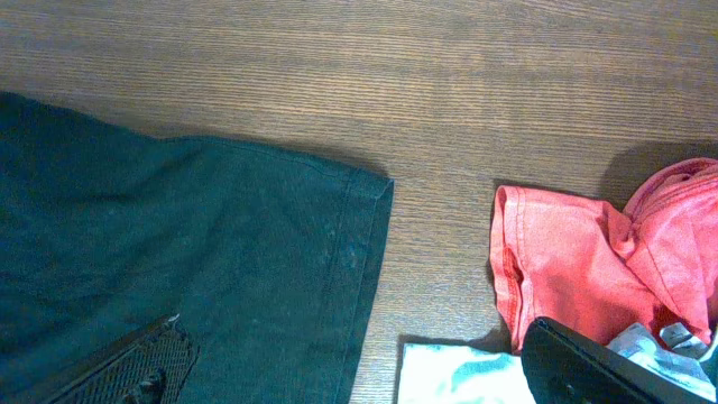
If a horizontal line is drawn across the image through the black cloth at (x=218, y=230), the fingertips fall below it.
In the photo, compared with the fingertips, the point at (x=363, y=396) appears lower.
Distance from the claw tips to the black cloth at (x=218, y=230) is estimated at 18.0 cm.
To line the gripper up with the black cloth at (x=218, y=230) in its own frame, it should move 9.5 cm to the left and 5.0 cm down.
